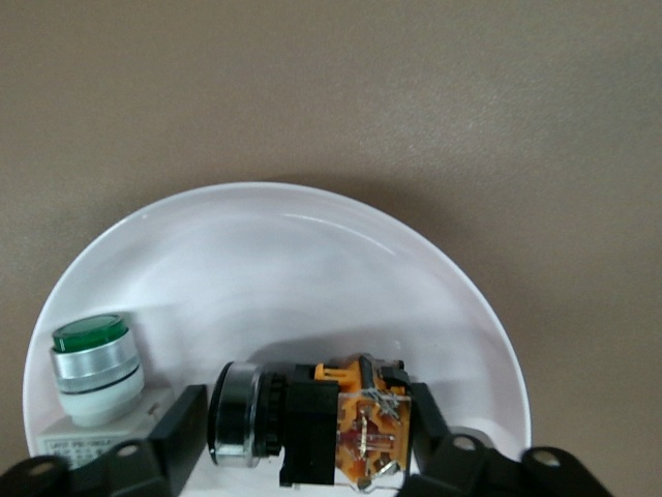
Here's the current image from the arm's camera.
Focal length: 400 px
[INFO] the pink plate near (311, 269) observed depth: 0.150 m
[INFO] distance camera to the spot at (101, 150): 0.153 m
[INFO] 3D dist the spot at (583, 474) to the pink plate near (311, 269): 0.099 m
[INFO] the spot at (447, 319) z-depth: 0.146 m
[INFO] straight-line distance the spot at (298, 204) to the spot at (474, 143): 0.067 m
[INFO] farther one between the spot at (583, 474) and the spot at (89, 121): the spot at (89, 121)
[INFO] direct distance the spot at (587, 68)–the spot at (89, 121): 0.181 m
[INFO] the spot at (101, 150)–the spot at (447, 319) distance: 0.145 m
